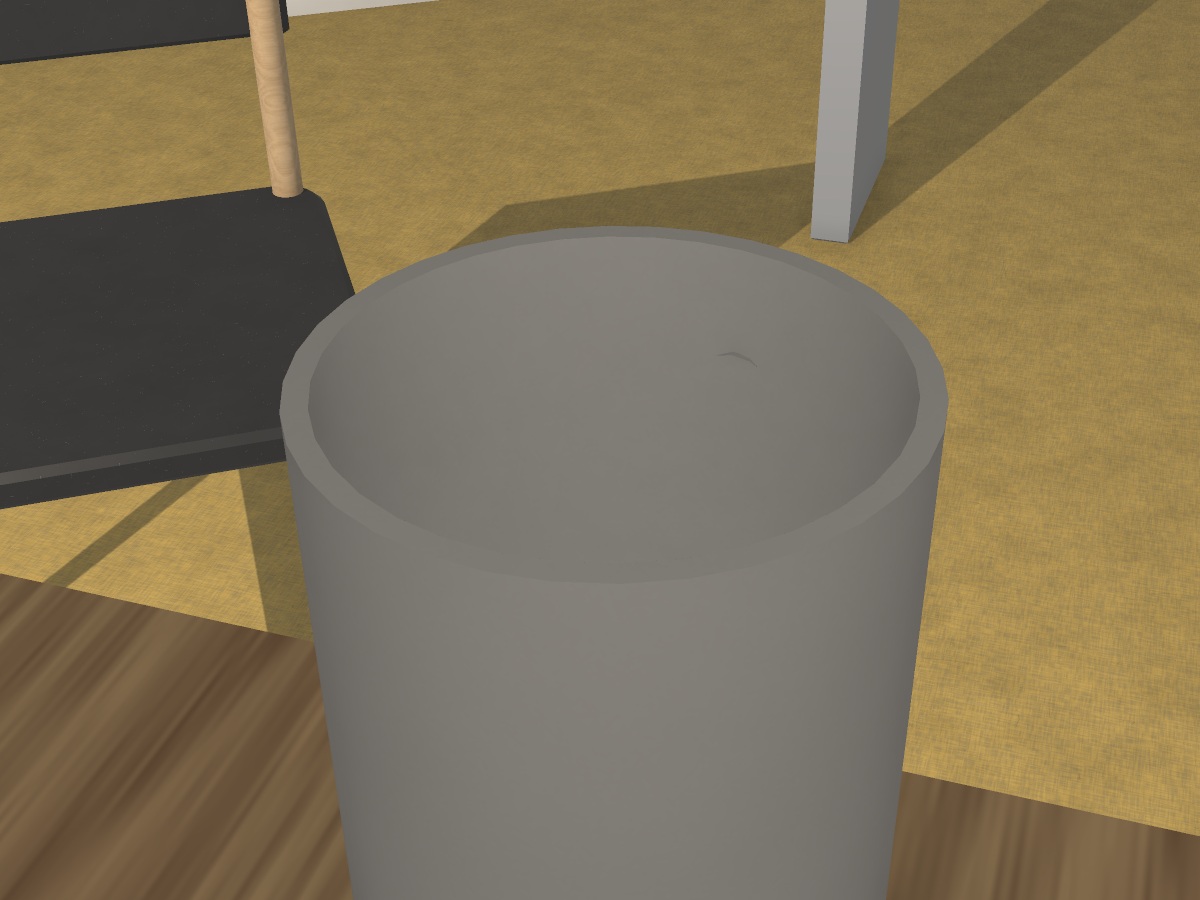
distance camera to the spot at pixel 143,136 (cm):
274.6
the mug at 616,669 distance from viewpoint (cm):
15.4
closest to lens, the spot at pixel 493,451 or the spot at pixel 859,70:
spot at pixel 493,451
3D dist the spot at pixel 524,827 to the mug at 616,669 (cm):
2.5
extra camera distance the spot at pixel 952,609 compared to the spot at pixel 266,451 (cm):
52.9
